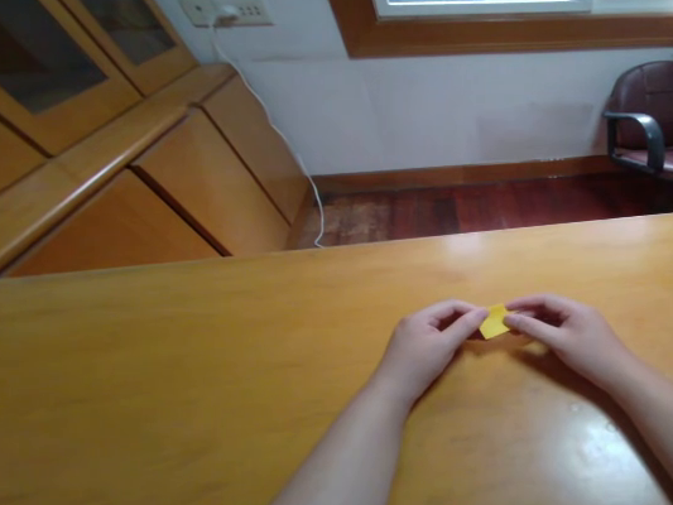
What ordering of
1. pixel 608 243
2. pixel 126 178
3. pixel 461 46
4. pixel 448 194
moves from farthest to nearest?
pixel 448 194, pixel 461 46, pixel 126 178, pixel 608 243

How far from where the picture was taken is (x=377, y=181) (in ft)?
6.394

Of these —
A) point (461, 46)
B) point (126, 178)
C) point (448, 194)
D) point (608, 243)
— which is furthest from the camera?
point (448, 194)

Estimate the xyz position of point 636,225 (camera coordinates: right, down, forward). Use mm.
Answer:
(428, -54, 484)

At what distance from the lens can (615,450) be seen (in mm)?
289

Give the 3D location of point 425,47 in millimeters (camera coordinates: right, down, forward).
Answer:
(289, -991, 1424)

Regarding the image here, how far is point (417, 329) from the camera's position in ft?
1.202

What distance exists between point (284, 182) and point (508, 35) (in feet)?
3.717

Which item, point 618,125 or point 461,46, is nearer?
point 618,125

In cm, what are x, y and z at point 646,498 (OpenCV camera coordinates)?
(23.4, 27.1, 25.7)

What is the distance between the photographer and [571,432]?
31.0 centimetres

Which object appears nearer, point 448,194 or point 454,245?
point 454,245

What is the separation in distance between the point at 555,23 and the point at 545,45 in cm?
9.6

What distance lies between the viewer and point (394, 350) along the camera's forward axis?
0.369m

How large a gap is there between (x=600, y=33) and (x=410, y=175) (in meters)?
1.092

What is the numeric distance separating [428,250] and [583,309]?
281 mm

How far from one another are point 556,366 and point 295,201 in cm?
161.8

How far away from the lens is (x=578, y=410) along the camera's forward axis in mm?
324

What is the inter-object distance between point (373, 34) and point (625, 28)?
90.7cm

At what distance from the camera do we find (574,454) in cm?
29.8

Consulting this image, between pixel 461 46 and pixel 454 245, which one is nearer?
pixel 454 245

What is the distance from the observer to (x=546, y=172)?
1716 millimetres

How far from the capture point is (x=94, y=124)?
1.210 metres
